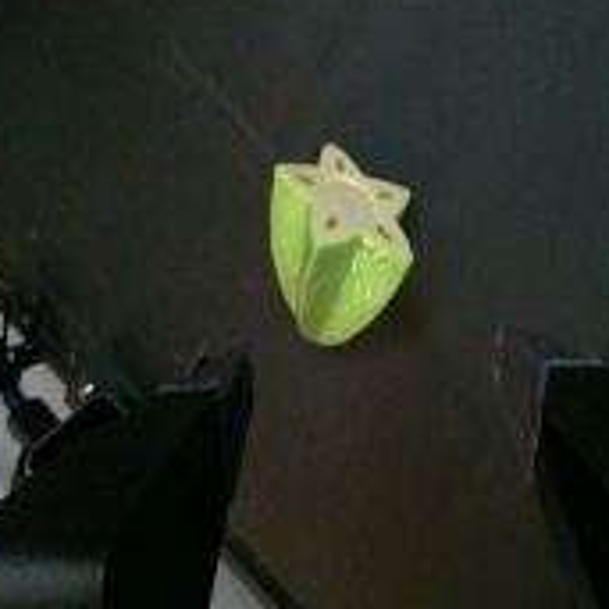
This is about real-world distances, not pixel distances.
distance from point (436, 197) to point (154, 365) is roughly 13.2 centimeters
Along the camera's viewing axis, point (436, 197) is 19.7 centimeters out.
Taking depth into account, point (347, 379) and point (557, 318) are 7.9 centimeters apart.
The distance between the lens and point (429, 176) is 19.7 centimeters.
The camera sees point (33, 596) at a depth of 7.3 centimeters.
Of the two, point (557, 318) and point (347, 379), the farther is point (347, 379).
